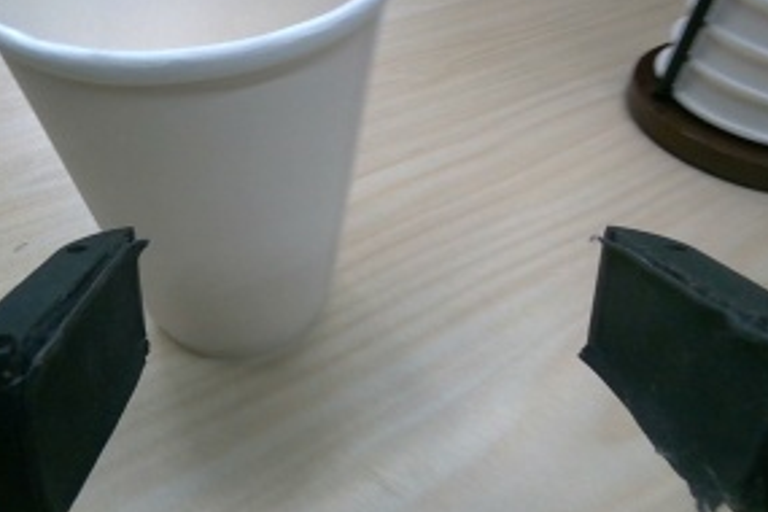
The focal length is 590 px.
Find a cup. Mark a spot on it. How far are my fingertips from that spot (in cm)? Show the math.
Where the fingertips would meet: pixel (370, 255), depth: about 11.4 cm
Cup: pixel (195, 122), depth: about 10.8 cm
Ahead = object depth - fingertip depth = 10.8 - 11.4 = -0.6 cm
Right of the fingertips: about -3.3 cm
Down from the fingertips: about -2.5 cm
Total distance = sqrt(ahead^2 + right^2 + down^2) = sqrt((-0.6)^2 + (-3.3)^2 + (-2.5)^2) = 4.2 cm
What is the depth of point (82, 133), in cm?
11.6
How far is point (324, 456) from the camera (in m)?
0.152
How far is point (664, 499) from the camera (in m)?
0.143
